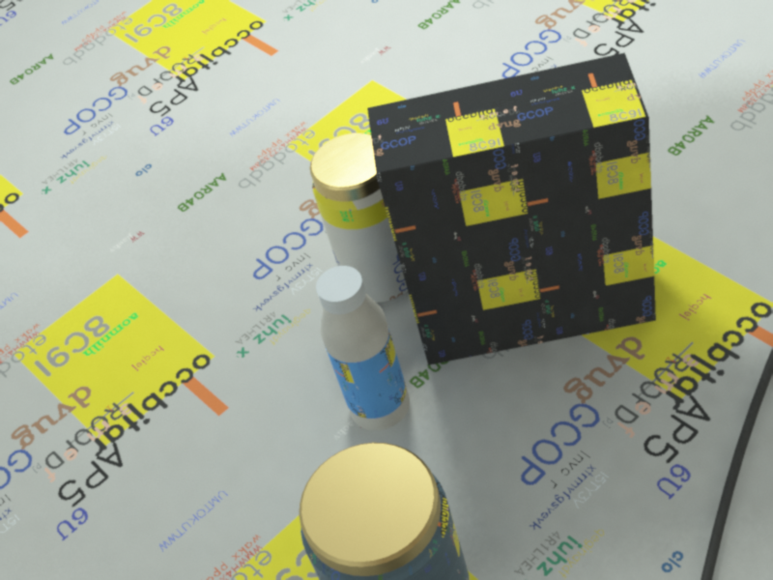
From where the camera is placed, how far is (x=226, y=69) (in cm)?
116.4

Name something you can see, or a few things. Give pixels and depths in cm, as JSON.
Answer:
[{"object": "box", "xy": [521, 207], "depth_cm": 77.3}]

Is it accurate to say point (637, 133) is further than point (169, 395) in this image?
No

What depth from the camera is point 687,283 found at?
35.05 inches

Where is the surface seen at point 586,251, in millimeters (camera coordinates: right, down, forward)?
(135, -26, 811)

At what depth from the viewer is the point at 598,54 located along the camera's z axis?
1.075 metres

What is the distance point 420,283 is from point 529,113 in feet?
0.467

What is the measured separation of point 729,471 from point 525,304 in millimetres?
176

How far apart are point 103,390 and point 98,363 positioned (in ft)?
0.092

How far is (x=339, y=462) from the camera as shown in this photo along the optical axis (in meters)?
0.703

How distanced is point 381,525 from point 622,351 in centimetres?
27.2

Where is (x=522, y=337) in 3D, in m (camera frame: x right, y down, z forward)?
(0.098, 0.035, 0.873)

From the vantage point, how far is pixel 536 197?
768mm

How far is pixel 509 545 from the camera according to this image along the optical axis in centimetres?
78.0

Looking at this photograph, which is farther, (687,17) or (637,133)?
(687,17)

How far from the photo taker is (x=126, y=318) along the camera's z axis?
3.200ft

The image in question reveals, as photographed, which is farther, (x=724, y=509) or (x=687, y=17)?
(x=687, y=17)

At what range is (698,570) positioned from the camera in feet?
2.444
